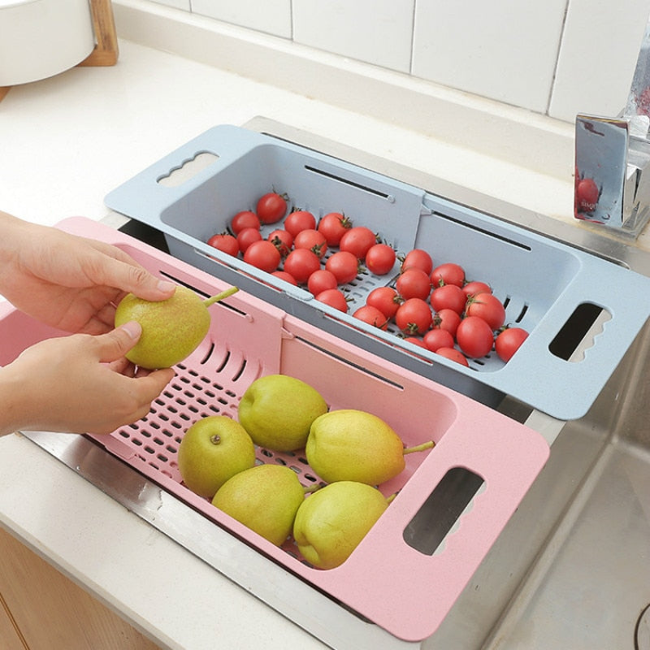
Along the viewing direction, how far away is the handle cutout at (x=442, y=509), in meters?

0.883

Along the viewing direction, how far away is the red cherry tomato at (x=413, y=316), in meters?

1.078

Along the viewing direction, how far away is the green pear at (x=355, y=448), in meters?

0.924

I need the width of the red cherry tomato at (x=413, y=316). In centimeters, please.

3.3

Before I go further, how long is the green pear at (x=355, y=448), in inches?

3.8

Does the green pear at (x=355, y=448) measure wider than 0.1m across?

No.

